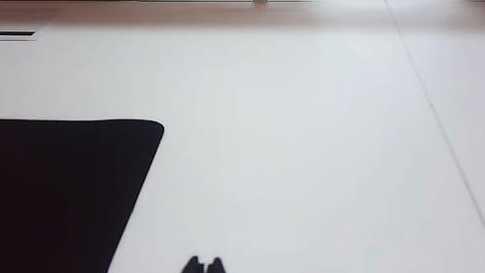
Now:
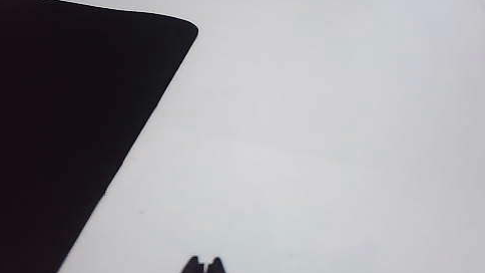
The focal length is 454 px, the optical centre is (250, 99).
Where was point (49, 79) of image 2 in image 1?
[37, 201]
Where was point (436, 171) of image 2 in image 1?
[379, 230]
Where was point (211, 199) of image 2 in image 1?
out of view
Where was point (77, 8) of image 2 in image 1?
[54, 124]
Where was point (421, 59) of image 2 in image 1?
[361, 123]
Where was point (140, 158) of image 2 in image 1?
[125, 264]
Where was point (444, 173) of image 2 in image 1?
[386, 231]
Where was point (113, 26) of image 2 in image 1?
[88, 137]
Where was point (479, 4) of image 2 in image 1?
[409, 59]
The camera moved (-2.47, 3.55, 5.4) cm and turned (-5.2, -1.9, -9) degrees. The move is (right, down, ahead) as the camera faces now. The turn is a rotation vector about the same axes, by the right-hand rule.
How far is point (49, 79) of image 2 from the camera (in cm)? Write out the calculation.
Match in image 1: (37, 201)
Lens distortion: small
Without the rotation = (37, 201) rotated by (5.2, 1.9, 9) degrees = (48, 125)
Shift in y = 125 − 79 = 46 px
Pixels from centre = 125 − 99 = 26 px
Depth = (focal length × move down − pixels from centre × move ahead) ÷ shift = (454 × 3.55 − 26 × 5.4) ÷ 46 = (1611.7 − 140.4) ÷ 46 = 1471.3 ÷ 46 = 32.0 cm
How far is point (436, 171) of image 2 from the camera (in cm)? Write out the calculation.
Match in image 1: (379, 230)
Lens distortion: small
Without the rotation = (379, 230) rotated by (5.2, 1.9, 9) degrees = (373, 207)
Shift in x = 373 − 436 = -63 px
Pixels from centre = 373 − 250 = 123 px
Depth = (focal length × move right − pixels from centre × move ahead) ÷ shift = (454 × (-2.47) − 123 × 5.4) ÷ (-63) = (-1121.38 − 664.2) ÷ (-63) = -1785.58 ÷ (-63) = 28.3 cm
